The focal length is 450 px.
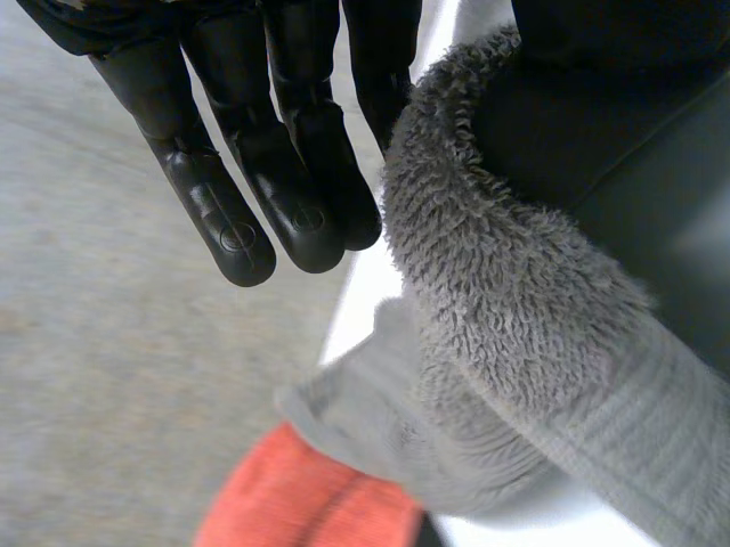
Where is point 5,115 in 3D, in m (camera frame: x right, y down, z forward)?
(-0.460, -0.206, 0.566)

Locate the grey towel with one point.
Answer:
(502, 320)

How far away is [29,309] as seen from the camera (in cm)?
56.7

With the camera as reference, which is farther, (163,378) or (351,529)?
(163,378)

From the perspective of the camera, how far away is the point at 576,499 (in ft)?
0.600

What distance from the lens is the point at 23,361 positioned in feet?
1.852

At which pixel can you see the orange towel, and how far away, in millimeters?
[309,501], 283 millimeters

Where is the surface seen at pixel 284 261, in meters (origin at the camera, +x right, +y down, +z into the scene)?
(-0.121, -0.024, 0.666)

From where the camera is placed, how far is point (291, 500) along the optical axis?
0.285 m

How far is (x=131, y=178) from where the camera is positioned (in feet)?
1.994

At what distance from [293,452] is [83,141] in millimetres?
519

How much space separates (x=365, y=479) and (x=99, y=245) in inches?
19.70

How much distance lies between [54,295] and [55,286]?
0.039 ft

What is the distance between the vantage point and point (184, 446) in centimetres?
61.9

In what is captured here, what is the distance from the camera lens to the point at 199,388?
2.056 ft

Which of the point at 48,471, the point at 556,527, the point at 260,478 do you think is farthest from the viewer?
the point at 48,471

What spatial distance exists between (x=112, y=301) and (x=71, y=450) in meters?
0.200

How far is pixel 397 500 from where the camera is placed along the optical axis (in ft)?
0.871

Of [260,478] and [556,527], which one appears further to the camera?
[260,478]
